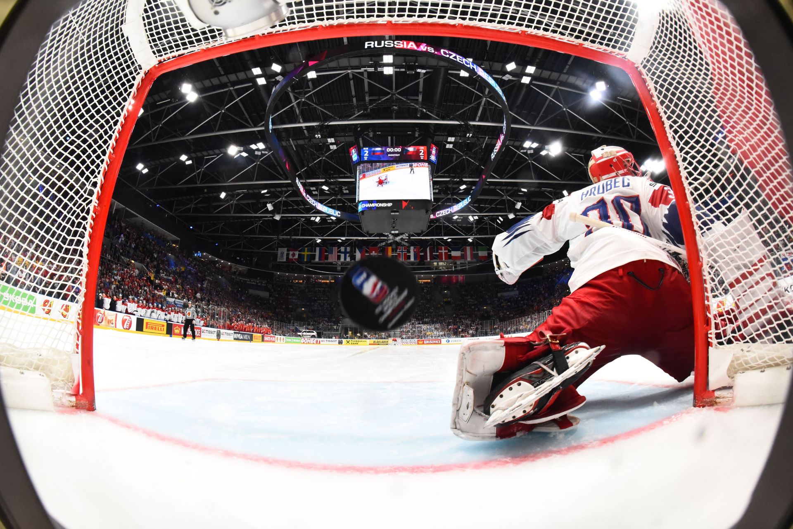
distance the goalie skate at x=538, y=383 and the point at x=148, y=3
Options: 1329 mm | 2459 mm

1329 mm

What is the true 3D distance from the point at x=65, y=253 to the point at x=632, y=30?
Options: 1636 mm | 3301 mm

1636 mm

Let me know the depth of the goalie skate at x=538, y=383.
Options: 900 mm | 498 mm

900 mm

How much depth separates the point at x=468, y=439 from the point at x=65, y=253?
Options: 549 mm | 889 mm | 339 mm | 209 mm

209 mm

